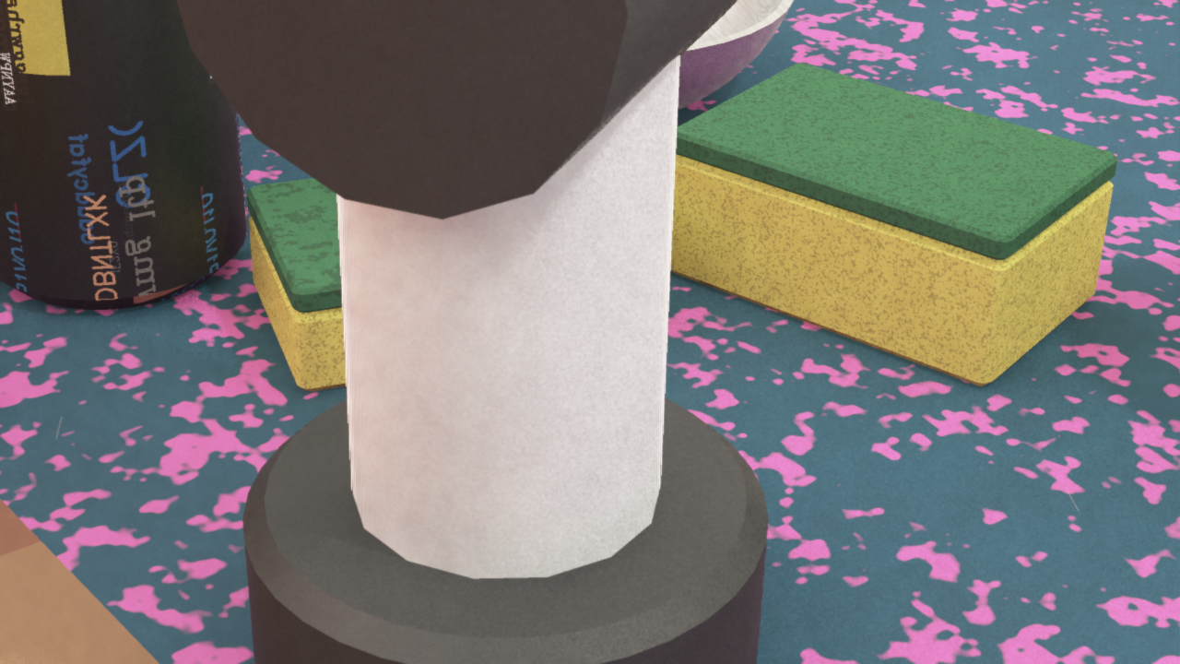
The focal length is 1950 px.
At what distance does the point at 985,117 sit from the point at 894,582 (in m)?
0.15

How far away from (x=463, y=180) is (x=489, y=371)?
4.1 centimetres

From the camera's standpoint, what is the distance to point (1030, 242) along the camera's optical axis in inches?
17.12

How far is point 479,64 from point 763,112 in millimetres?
226

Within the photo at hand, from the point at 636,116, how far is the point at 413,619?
0.09 meters

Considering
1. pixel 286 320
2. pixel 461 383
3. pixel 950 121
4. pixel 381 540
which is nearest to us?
pixel 461 383

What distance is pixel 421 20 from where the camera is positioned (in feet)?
0.85

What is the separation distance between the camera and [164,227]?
45.4 centimetres

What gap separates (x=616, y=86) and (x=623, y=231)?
4.3 cm

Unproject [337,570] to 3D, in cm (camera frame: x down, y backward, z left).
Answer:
(3.9, -32.0, 4.1)

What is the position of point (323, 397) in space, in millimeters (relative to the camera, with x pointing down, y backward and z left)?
(15, -433, 59)

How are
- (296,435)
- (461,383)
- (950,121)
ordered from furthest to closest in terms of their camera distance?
(950,121) > (296,435) > (461,383)

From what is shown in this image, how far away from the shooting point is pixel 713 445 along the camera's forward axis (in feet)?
1.16

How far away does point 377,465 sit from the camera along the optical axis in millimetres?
320

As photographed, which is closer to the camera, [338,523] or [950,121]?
[338,523]

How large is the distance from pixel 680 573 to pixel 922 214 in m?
0.14

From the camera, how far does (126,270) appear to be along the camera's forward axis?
0.46 metres

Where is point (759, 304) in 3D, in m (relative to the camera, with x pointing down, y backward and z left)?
(-0.007, -0.474, -0.041)

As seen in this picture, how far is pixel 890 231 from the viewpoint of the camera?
43.9 centimetres

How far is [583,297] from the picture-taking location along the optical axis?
0.30 meters

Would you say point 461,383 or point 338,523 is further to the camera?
point 338,523

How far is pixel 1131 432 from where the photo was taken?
427 mm

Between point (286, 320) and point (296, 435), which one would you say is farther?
point (286, 320)
